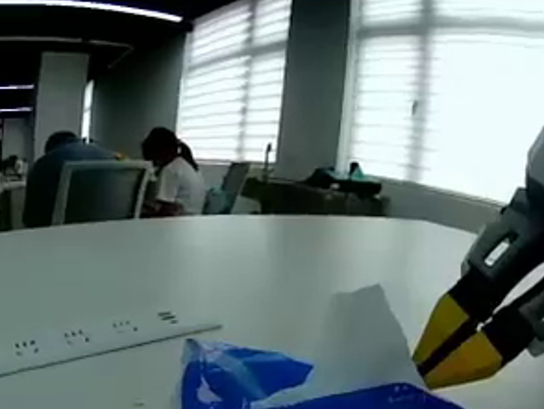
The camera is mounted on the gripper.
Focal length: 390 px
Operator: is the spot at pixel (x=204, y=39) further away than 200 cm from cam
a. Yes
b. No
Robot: a. Yes
